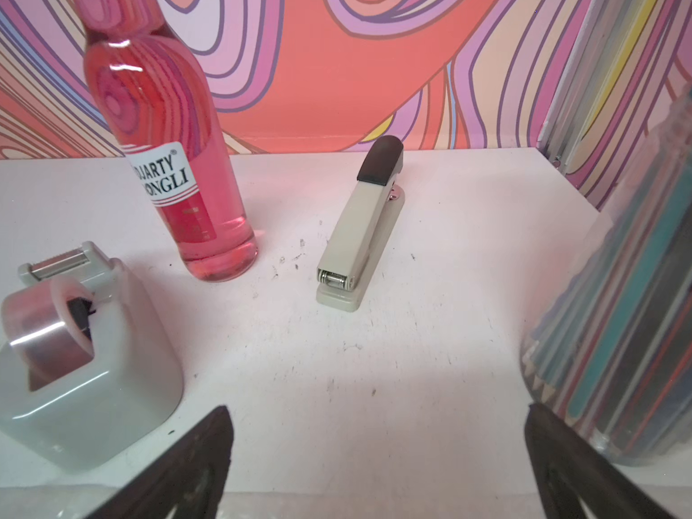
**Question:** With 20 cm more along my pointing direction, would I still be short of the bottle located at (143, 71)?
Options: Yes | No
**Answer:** No

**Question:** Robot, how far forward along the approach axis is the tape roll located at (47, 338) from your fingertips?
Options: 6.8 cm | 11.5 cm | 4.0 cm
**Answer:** 4.0 cm

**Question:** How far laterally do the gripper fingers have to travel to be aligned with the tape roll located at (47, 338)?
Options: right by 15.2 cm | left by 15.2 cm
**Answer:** left by 15.2 cm

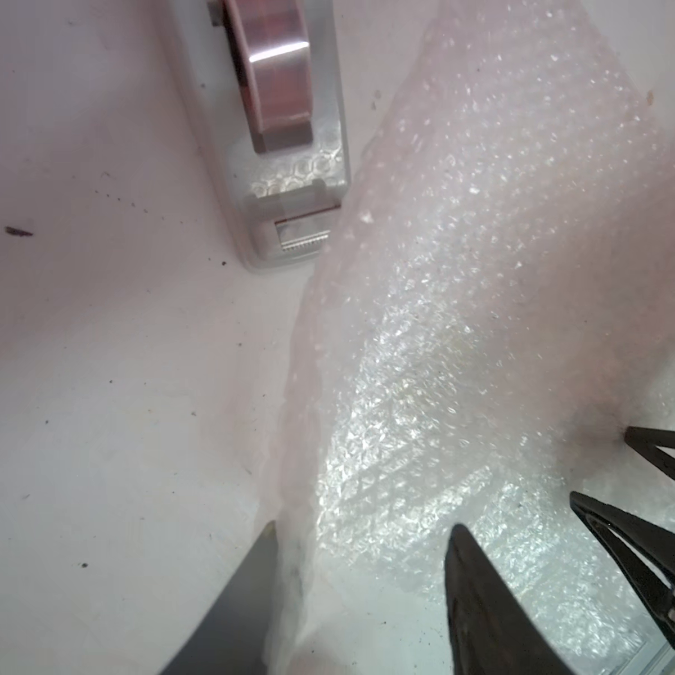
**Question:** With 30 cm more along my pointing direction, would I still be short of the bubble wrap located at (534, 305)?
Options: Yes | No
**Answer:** No

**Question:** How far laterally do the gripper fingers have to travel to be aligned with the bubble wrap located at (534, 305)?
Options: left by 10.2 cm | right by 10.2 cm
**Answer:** right by 10.2 cm

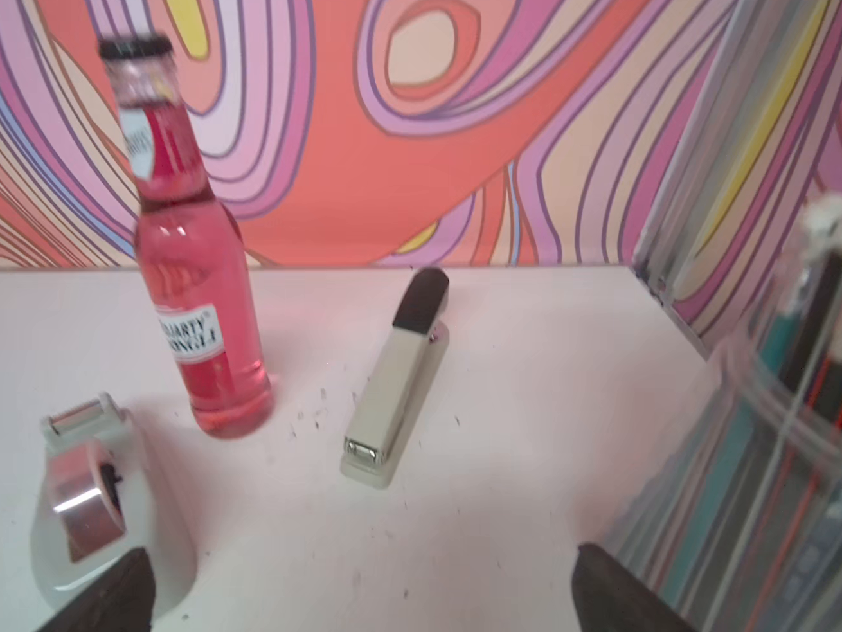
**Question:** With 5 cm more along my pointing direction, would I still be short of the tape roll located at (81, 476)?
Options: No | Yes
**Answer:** Yes

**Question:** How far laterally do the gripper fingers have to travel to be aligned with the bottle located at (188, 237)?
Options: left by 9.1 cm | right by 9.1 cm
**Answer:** left by 9.1 cm

